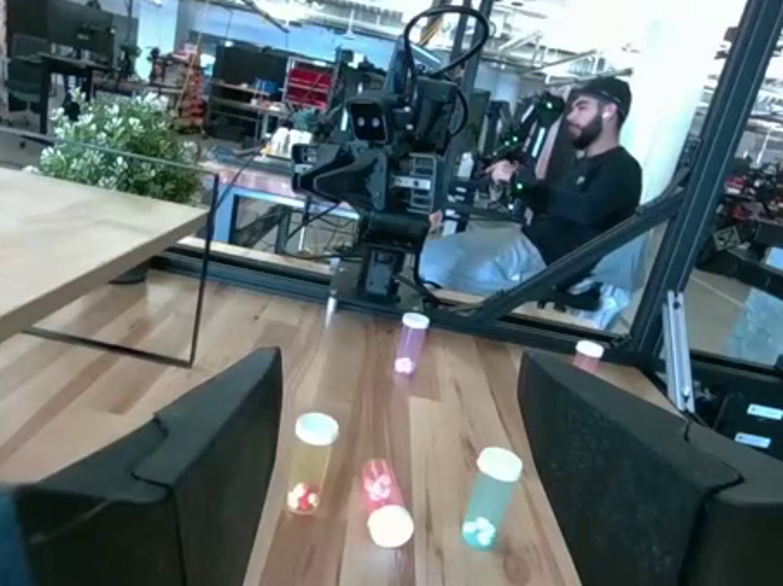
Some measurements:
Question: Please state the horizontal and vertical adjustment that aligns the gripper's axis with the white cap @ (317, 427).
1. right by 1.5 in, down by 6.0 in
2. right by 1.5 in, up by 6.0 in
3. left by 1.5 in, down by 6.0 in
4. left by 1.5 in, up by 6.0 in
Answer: 3.

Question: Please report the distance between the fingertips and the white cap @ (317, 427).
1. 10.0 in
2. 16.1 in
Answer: 1.

